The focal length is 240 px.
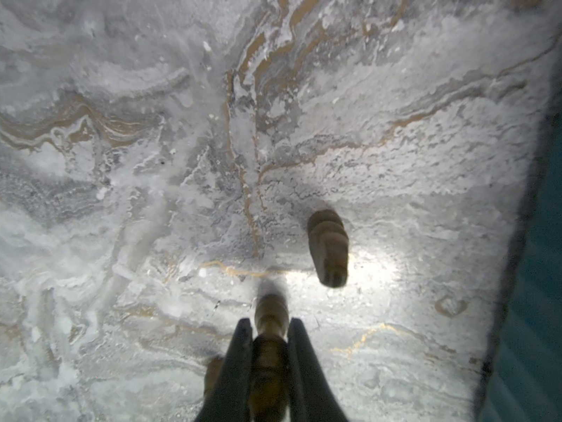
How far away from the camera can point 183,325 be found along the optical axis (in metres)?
0.135

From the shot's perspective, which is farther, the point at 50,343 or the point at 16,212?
the point at 50,343

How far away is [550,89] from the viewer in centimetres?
8.9

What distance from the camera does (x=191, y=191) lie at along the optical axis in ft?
0.364

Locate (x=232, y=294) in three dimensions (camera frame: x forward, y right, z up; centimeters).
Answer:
(12.6, -2.6, -4.1)

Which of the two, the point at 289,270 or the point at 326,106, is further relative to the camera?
the point at 289,270

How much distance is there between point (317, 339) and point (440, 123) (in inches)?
4.40

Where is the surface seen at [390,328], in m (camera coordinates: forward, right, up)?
(0.125, 0.055, -0.055)

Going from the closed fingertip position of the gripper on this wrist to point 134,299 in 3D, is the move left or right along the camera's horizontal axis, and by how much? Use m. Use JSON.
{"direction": "left", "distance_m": 0.079}

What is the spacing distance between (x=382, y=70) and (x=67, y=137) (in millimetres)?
144

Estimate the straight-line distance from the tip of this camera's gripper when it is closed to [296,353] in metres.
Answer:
0.022

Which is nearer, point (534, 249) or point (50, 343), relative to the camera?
point (534, 249)

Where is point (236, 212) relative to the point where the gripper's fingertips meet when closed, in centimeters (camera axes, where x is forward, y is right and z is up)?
(1.5, -1.8, 4.5)

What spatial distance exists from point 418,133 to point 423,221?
3.6cm

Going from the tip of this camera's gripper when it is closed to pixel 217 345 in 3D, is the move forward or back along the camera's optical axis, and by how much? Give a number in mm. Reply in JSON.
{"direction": "forward", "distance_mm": 39}

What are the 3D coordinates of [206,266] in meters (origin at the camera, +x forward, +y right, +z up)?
(0.122, -0.039, -0.026)

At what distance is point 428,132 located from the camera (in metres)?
0.096

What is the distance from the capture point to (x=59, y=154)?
11.1 centimetres

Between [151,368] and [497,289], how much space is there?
0.625 feet

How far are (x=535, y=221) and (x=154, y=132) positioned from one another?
0.524ft

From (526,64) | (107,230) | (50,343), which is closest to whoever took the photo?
(526,64)

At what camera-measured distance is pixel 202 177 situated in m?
0.109

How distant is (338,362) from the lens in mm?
134

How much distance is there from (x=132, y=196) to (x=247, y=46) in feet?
0.277

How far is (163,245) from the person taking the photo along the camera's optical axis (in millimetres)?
121

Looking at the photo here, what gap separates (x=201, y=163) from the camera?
10.7 cm

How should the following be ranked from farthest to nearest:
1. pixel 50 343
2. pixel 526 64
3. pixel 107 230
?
pixel 50 343 > pixel 107 230 > pixel 526 64
